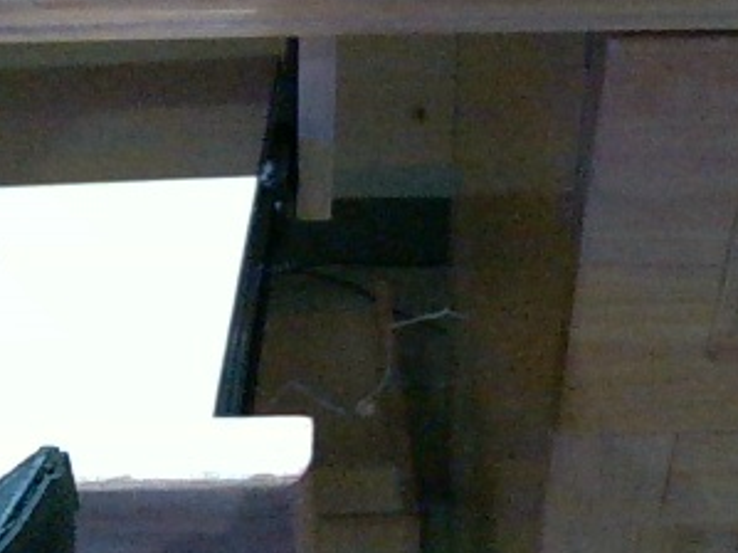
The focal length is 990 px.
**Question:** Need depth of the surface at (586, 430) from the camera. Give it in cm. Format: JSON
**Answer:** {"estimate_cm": 46.4}

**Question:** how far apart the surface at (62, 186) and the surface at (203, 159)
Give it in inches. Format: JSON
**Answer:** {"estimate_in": 2.1}

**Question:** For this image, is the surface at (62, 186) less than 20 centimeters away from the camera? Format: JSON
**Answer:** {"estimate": false}

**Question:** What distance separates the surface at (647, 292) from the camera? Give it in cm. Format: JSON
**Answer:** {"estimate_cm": 41.7}

